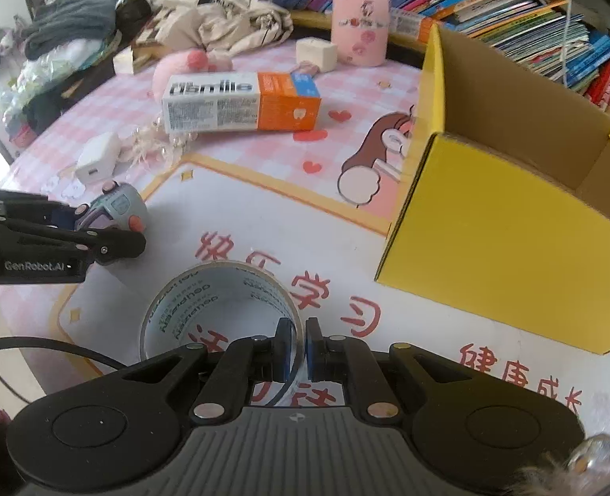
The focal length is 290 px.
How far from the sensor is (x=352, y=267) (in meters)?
0.202

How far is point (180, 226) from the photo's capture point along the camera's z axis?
0.222 metres

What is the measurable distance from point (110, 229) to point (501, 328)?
0.279 metres

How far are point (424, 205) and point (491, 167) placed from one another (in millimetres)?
38

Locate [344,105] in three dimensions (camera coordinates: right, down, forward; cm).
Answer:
(4.6, -16.5, 31.4)

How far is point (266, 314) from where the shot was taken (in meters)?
0.180

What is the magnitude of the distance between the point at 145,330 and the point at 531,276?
199mm

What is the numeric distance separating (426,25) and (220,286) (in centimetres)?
49.6

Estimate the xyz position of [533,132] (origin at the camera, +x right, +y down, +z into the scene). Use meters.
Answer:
(0.250, -0.127, 0.233)

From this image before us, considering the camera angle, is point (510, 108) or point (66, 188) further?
point (66, 188)

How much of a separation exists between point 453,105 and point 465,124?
1.07 inches

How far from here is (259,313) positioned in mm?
182

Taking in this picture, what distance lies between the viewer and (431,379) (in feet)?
0.213

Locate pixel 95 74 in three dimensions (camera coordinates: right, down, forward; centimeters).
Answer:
(-42.9, -36.5, 41.7)

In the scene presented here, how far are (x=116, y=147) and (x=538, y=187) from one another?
1.160 feet

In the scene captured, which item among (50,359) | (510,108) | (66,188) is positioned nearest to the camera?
(50,359)

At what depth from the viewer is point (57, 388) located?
0.146 meters

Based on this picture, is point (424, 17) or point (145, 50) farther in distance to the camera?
point (145, 50)

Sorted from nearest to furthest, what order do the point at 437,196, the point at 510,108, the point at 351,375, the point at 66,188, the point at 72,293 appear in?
the point at 351,375 < the point at 437,196 < the point at 72,293 < the point at 510,108 < the point at 66,188

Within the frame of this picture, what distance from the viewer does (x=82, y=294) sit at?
18.8 cm

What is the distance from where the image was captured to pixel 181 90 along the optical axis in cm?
22.8

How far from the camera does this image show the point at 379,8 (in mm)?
298

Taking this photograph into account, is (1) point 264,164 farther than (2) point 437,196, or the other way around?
(1) point 264,164
